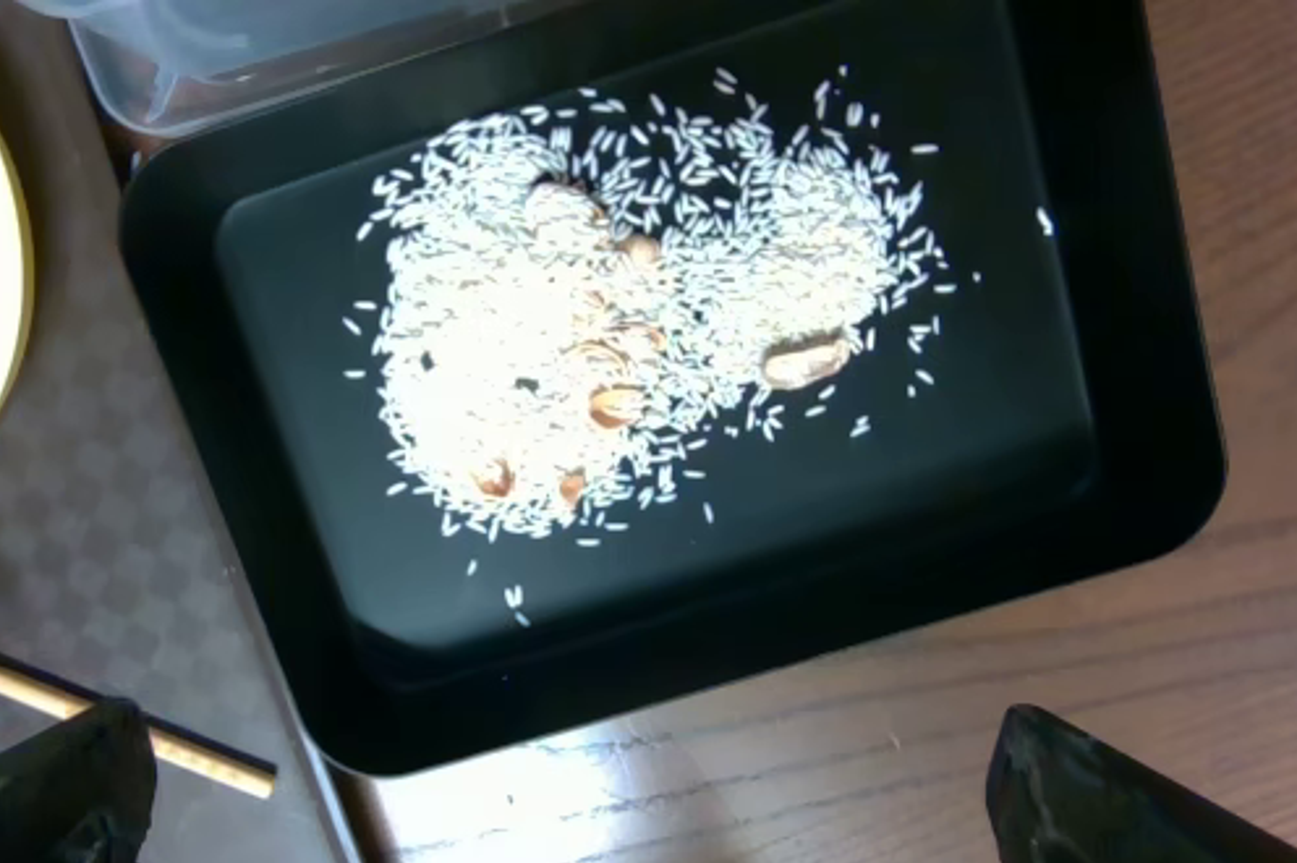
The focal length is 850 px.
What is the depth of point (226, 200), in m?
0.253
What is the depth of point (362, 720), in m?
0.268
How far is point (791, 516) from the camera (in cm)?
27.5
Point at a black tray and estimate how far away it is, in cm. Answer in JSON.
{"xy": [1034, 474], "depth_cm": 27.2}
